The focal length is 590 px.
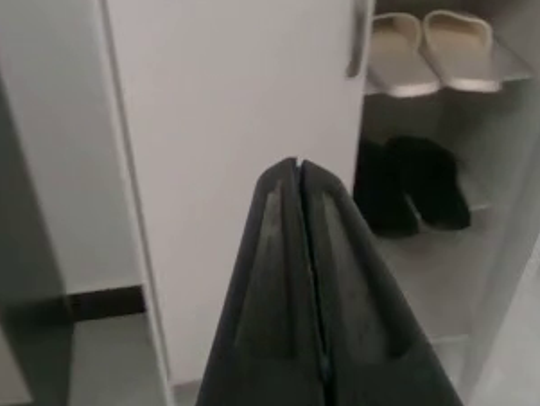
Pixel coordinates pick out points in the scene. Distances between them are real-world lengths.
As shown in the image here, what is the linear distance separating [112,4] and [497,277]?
0.619 meters

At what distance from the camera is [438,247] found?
97.1cm

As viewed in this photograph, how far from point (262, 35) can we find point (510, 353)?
781 mm

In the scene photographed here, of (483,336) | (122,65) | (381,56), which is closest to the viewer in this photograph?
(122,65)

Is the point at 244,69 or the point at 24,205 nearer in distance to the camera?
the point at 244,69

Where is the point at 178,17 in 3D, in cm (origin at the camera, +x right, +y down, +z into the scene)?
(-7.9, -15.9, 49.9)

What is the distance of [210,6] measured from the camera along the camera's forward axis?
497 millimetres

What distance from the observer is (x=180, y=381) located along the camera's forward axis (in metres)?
0.820

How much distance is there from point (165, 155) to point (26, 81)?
1.114 ft

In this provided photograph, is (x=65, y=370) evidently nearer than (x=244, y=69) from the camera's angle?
No

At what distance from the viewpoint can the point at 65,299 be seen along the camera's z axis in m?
1.029

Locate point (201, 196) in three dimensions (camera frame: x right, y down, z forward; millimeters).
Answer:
(-73, -6, 628)

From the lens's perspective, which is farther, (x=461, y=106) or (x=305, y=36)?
(x=461, y=106)

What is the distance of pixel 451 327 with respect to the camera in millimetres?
887

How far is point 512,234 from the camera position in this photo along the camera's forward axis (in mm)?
768

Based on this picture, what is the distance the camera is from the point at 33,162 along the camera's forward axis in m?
0.880

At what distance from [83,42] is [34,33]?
62mm

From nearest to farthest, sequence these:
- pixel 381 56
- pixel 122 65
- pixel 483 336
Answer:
1. pixel 122 65
2. pixel 381 56
3. pixel 483 336

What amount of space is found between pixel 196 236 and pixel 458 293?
0.475 m

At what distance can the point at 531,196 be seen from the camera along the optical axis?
0.720 m

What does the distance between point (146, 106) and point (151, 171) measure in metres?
0.076

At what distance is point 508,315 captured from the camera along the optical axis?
814 millimetres

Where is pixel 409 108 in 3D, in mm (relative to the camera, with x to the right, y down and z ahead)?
(213, -143, 899)
